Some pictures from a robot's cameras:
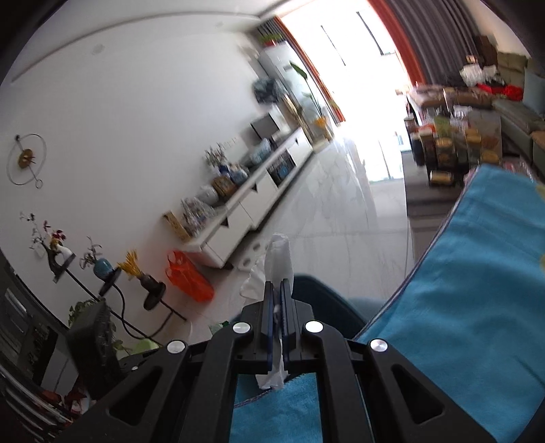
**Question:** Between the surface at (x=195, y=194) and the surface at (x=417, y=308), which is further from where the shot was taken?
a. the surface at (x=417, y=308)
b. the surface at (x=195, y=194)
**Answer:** b

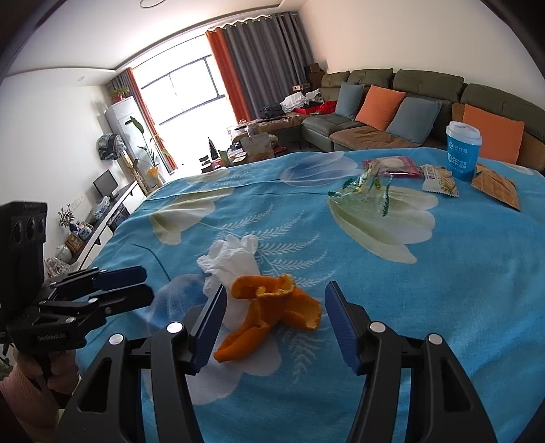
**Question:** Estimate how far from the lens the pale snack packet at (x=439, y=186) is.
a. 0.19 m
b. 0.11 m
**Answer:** a

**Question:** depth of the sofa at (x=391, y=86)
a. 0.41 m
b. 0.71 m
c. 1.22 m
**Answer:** c

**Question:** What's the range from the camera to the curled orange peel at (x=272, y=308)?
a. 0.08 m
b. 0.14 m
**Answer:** b

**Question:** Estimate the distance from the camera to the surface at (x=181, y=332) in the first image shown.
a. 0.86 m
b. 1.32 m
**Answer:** b

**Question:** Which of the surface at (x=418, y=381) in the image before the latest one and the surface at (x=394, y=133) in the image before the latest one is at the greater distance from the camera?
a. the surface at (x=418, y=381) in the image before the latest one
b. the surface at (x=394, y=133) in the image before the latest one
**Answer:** b

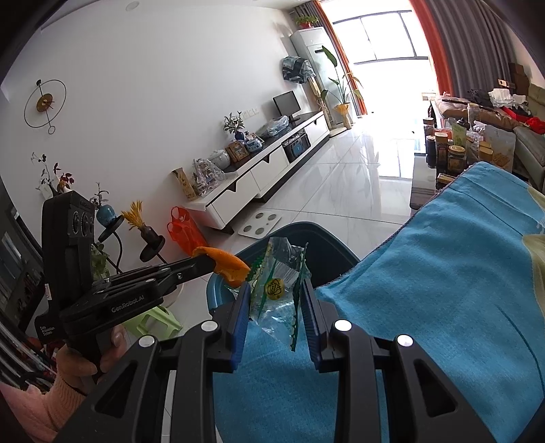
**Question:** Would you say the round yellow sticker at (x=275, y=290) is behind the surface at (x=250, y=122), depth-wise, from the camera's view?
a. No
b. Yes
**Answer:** a

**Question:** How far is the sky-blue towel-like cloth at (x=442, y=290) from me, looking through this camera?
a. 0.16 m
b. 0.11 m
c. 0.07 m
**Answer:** b

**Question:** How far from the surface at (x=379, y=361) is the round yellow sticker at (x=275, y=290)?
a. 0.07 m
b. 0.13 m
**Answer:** a

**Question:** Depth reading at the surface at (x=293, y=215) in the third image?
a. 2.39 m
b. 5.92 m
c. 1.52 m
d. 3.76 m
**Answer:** c

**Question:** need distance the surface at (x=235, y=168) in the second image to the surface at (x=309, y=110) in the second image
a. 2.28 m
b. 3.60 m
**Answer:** a

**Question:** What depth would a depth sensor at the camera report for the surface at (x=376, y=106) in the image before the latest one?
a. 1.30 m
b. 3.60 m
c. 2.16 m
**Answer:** a

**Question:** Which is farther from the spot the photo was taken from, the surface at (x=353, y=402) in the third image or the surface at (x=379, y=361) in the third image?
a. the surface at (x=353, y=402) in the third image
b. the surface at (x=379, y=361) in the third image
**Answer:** b

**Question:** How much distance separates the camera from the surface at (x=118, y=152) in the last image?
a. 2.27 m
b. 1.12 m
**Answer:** b

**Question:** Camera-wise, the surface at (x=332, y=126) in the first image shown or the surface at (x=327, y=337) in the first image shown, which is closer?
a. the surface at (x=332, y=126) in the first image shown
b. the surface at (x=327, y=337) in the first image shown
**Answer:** b

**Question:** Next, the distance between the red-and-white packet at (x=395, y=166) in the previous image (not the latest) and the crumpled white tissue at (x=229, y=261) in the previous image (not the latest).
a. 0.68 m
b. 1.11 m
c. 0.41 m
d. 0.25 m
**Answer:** d

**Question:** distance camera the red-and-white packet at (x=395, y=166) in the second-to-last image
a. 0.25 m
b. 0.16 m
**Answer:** a

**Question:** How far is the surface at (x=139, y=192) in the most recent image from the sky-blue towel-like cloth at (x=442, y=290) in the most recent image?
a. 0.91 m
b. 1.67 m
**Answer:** b

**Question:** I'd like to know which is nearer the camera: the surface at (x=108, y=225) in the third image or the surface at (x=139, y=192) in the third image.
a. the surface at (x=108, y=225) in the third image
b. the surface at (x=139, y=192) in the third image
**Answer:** a

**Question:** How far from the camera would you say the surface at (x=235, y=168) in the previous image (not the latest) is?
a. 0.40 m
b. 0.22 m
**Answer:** a

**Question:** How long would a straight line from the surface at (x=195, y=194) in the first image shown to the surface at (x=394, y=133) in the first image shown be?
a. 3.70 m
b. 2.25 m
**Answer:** b

